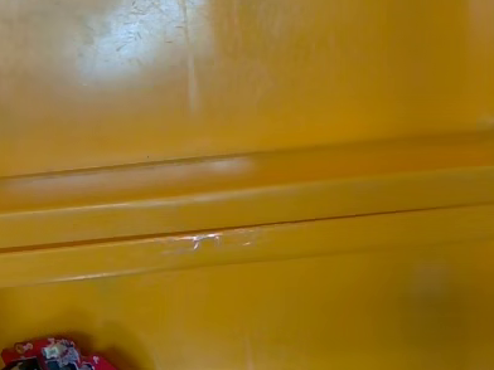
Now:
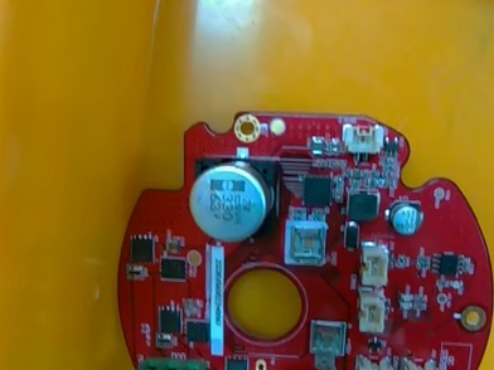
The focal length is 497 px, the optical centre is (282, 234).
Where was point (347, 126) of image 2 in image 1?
[51, 341]
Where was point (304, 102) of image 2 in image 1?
[43, 327]
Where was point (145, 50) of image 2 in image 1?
out of view
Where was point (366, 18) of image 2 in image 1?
[52, 290]
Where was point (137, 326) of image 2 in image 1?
out of view
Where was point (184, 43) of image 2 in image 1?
out of view
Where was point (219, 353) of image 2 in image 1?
out of view
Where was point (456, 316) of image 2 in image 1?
out of view
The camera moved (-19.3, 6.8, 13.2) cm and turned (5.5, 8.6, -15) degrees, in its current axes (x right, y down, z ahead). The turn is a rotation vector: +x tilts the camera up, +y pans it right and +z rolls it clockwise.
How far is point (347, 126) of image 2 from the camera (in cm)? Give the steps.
Match in image 1: (51, 341)
Lens distortion: small
With the camera's turn undone = (51, 341) rotated by (-5.5, -8.6, 15) degrees = (-82, 322)
Disparity in x = -82 - 347 = -429 px
Pixels from centre = -82 - 282 = -364 px
Depth = (focal length * move right - pixels from centre * move ahead) / disparity = (497 * (-19.3) - (-364) * 13.2) / (-429) = (-9592.1 - (-4804.8)) / (-429) = -4787.3 / (-429) = 11.2 cm
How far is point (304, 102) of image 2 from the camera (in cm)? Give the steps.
Match in image 1: (43, 327)
Lens distortion: small
With the camera's turn undone = (43, 327) rotated by (-5.5, -8.6, 15) degrees = (-87, 305)
Disparity in x = -87 - 304 = -391 px
Pixels from centre = -87 - 282 = -369 px
Depth = (focal length * move right - pixels from centre * move ahead) / disparity = (497 * (-19.3) - (-369) * 13.2) / (-391) = (-9592.1 - (-4870.8)) / (-391) = -4721.3 / (-391) = 12.1 cm
